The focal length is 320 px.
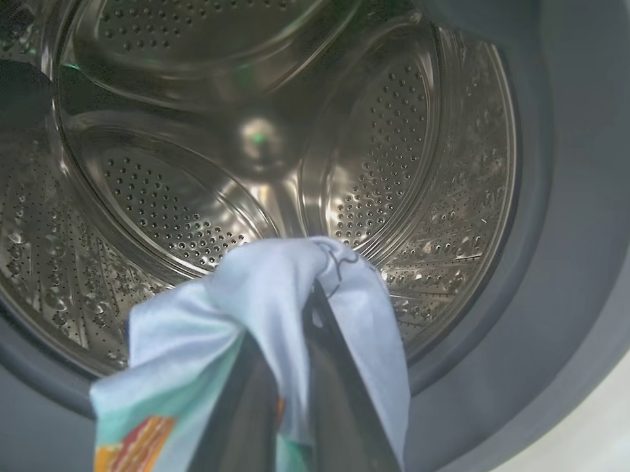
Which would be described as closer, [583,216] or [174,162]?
[583,216]

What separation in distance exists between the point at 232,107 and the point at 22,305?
0.913 ft

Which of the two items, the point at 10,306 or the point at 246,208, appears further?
the point at 246,208

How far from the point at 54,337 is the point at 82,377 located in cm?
3.1

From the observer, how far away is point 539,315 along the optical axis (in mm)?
147

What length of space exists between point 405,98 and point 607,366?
0.32 meters

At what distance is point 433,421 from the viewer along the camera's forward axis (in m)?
0.19

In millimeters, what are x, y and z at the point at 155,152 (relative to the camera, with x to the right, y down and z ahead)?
(-196, -102, 382)

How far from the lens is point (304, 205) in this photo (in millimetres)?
421

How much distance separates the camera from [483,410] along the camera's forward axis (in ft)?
0.56

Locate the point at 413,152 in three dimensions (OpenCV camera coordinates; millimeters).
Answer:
(117, -100, 390)

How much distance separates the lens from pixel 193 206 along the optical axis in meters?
0.41

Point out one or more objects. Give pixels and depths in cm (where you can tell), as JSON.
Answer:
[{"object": "grey gasket", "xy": [578, 216], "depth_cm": 12.2}, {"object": "light blue printed garment", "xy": [262, 295]}]

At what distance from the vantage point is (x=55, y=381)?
0.593 ft

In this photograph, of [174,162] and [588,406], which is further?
[174,162]

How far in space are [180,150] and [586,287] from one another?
39.6cm

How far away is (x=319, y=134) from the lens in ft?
1.29

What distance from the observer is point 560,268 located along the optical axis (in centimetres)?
13.5
